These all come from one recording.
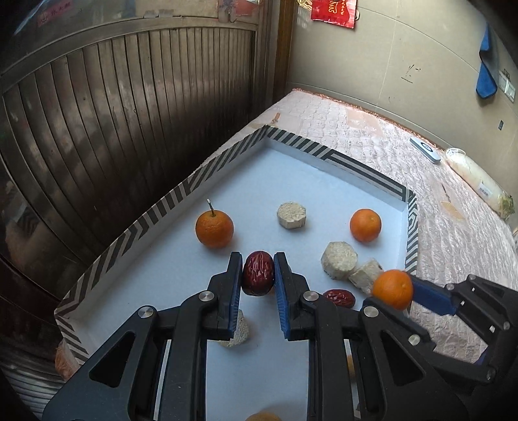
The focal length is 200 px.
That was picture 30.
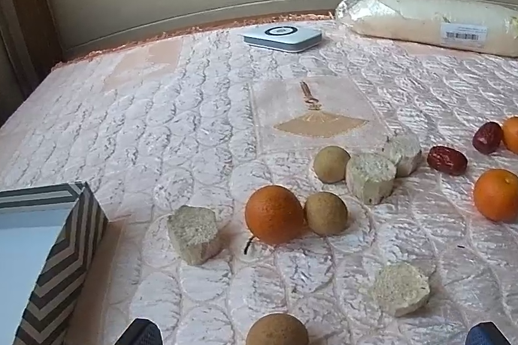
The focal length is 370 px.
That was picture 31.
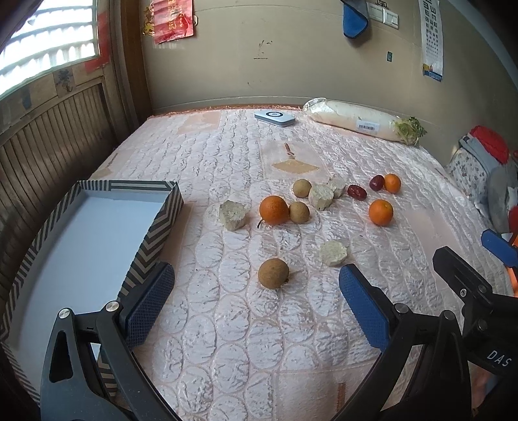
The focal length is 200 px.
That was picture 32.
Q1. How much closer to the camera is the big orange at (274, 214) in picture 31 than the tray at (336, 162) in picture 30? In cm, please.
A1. 4.3

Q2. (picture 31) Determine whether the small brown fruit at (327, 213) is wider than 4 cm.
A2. No

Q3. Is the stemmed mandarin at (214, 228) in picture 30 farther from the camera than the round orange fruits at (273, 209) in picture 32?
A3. No

